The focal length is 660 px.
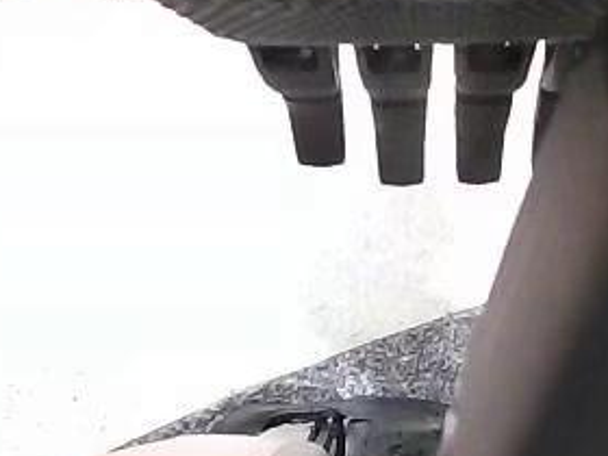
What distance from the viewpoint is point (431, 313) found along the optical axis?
0.539 meters

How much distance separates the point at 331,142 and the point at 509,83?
0.052 metres

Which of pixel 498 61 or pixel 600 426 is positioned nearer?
pixel 600 426

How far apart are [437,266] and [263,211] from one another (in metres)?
0.154

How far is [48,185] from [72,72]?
0.104 meters

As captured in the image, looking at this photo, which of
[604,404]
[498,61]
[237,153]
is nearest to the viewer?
[604,404]

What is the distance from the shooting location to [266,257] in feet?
1.852

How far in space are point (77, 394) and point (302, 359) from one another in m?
0.167

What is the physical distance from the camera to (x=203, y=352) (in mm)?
548

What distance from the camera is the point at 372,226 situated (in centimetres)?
56.4

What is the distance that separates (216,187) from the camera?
585 mm

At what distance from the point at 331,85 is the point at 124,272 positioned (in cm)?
44.3

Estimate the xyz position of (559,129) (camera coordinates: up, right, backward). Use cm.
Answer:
(0.9, 2.4, -5.8)

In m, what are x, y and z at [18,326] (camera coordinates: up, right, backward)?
(-0.076, -0.212, -0.568)

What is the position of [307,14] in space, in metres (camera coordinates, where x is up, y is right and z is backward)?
(0.024, 0.000, -0.075)

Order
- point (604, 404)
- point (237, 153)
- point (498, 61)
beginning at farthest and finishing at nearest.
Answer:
point (237, 153)
point (498, 61)
point (604, 404)

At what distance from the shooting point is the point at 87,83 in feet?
2.037

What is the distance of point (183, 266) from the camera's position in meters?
0.569

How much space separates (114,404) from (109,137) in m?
0.219

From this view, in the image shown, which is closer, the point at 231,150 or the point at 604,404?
the point at 604,404

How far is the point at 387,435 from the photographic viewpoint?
475 mm

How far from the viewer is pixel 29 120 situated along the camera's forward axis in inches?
24.21

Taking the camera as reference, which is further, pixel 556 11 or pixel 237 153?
pixel 237 153
